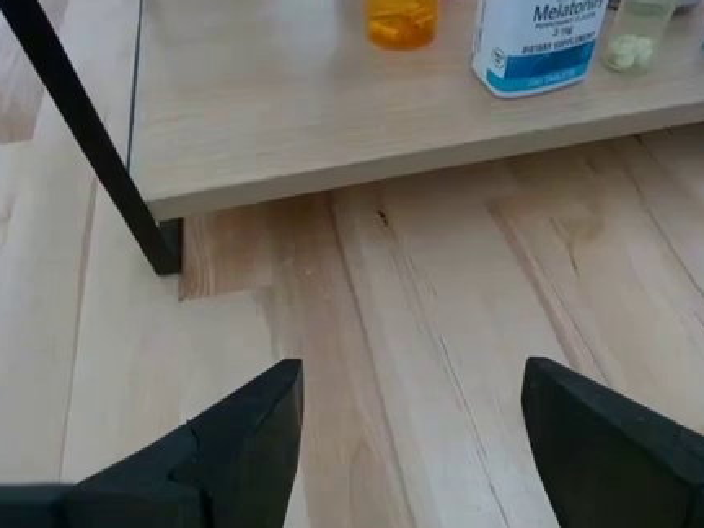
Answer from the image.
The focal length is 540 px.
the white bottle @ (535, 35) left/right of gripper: right
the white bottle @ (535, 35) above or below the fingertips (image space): above
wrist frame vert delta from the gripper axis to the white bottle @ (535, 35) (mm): 77 up
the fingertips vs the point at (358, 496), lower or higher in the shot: higher
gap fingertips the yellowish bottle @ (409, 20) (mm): 223
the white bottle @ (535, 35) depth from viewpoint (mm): 218
